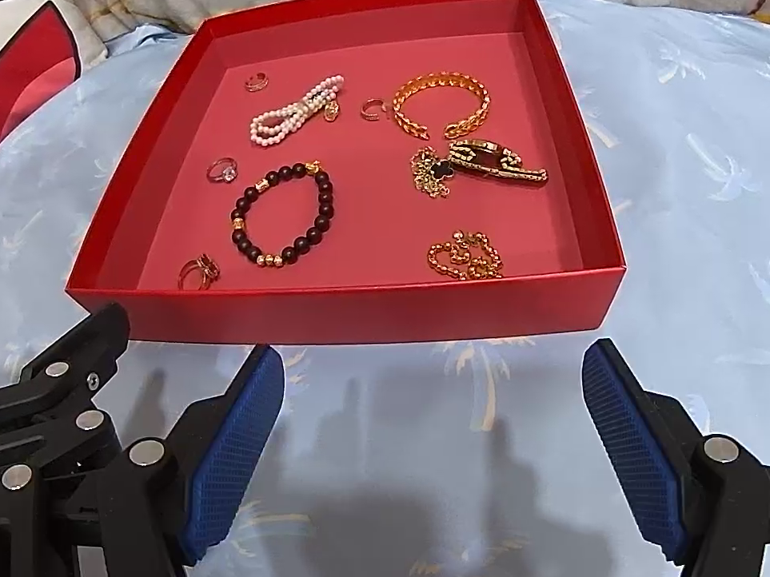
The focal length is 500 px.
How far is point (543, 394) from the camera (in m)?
0.19
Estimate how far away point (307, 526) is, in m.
0.16
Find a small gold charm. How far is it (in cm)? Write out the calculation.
Location: (481, 263)
Endpoints: (427, 255), (500, 255)
Size in the image = 500 - 427 = 73 px
True size ≈ 3.4 cm
Depth = focal length · true size / size in the image = 500 · 3.4 / 73 = 23.3 cm
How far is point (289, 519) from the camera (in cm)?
15.8
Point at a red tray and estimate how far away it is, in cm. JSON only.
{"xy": [135, 241], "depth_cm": 24.0}
